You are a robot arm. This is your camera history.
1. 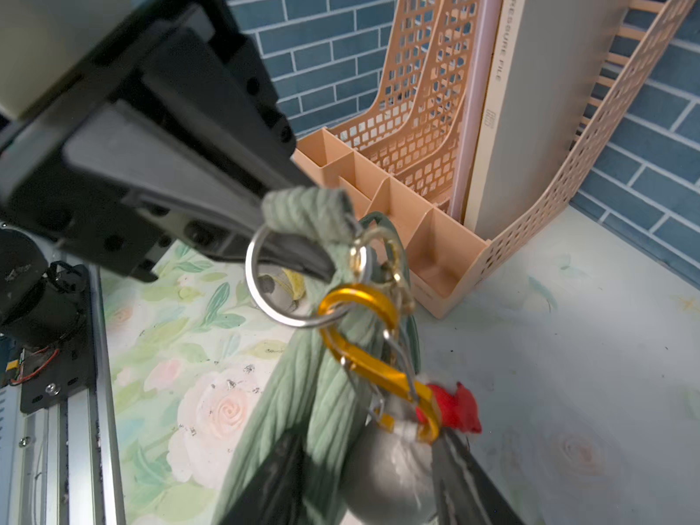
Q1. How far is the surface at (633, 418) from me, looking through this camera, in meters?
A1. That's 0.305 m.

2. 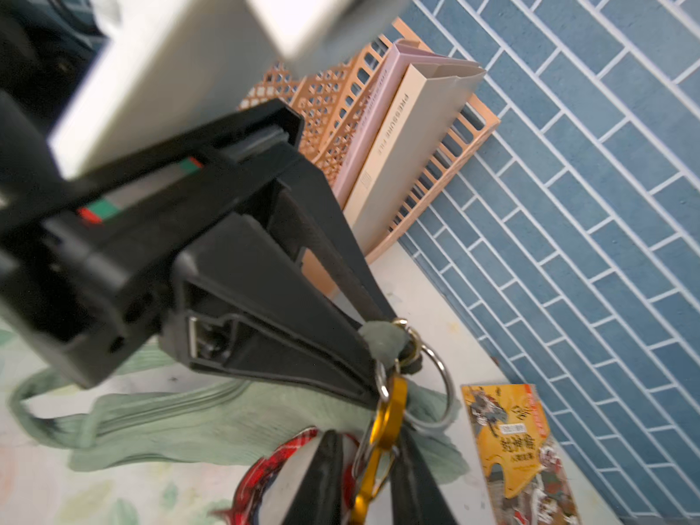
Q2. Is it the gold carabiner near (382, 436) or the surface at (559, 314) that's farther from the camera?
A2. The surface at (559, 314) sits farther back.

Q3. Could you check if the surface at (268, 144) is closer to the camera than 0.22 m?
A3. yes

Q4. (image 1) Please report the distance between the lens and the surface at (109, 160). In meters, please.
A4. Roughly 0.086 m from the viewpoint.

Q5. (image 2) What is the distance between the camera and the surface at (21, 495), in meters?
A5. 0.234 m, roughly.

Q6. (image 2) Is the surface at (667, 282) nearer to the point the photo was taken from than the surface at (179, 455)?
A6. no

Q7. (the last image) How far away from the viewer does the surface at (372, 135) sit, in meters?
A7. Roughly 0.282 m from the viewpoint.

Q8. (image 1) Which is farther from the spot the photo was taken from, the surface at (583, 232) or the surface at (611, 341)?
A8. The surface at (583, 232) is the more distant one.

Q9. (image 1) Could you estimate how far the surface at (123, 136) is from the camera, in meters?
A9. Approximately 0.087 m.

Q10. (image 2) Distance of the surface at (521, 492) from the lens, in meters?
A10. 0.446 m or so.

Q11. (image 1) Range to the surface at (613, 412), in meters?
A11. 0.309 m from the camera.

